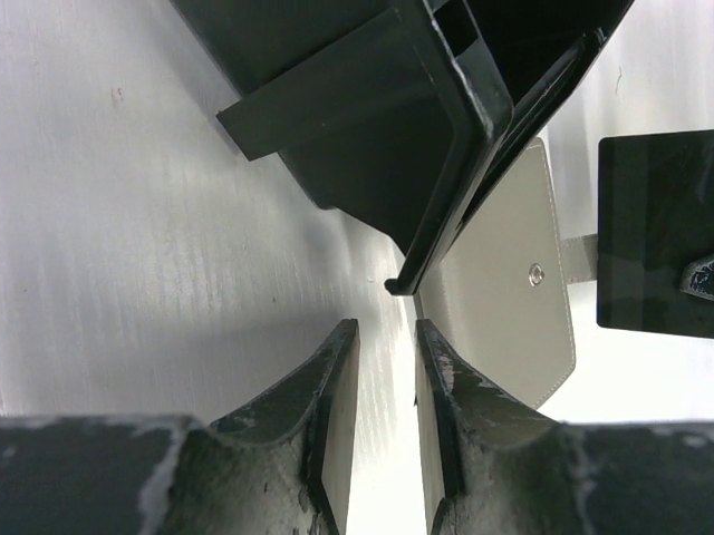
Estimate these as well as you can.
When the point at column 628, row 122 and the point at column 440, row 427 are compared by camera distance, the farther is the point at column 628, row 122.
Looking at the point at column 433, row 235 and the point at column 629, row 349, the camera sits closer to the point at column 433, row 235.
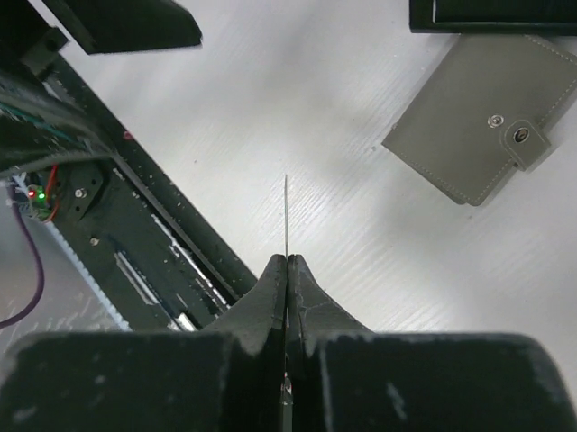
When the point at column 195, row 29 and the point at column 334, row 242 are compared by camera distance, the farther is the point at column 334, row 242.
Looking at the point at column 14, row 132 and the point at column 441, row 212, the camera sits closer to the point at column 14, row 132.
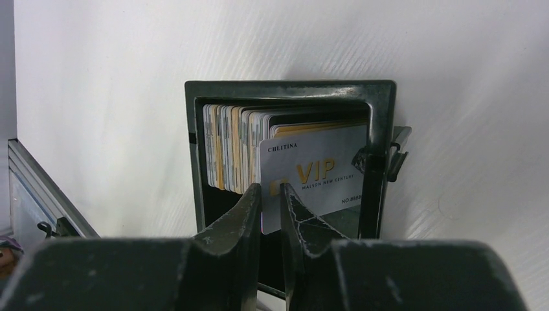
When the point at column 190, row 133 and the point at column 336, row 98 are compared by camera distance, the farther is the point at column 190, row 133.
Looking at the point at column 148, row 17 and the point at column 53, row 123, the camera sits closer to the point at column 148, row 17.
